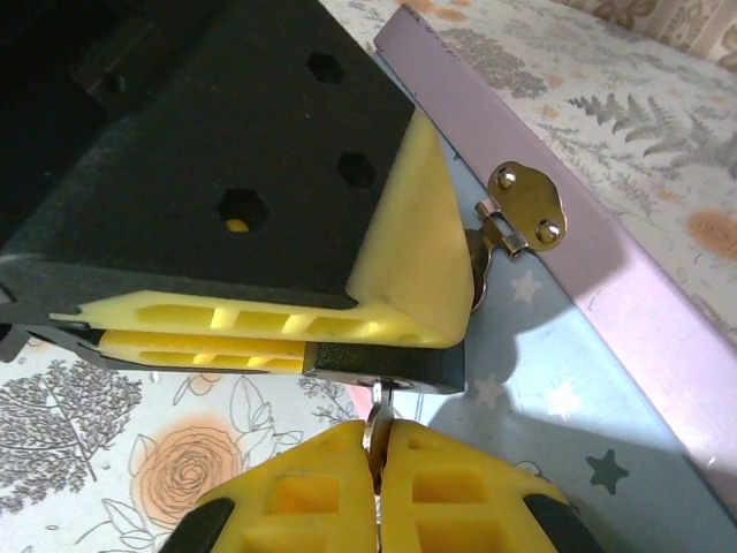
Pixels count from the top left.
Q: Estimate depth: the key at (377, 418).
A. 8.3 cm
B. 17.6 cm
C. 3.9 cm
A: A.
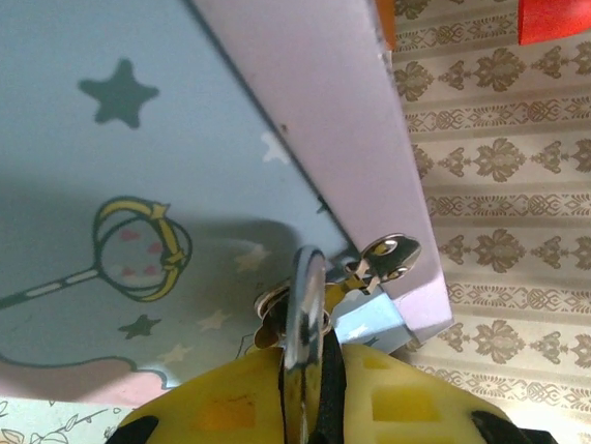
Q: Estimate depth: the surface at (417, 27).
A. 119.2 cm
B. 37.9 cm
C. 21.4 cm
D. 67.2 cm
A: D.
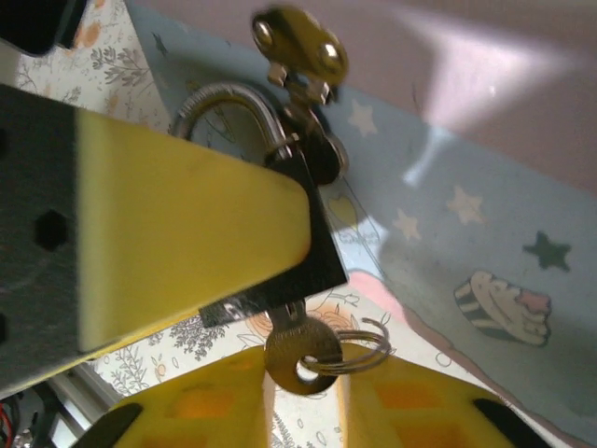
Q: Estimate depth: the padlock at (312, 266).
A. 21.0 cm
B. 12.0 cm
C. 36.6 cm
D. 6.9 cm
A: D.
